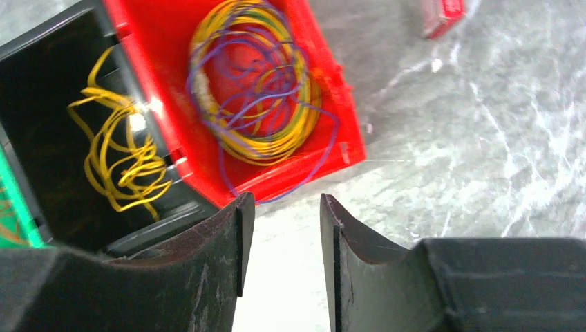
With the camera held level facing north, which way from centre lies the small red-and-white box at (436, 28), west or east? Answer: east
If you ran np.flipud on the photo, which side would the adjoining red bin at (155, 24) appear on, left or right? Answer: left
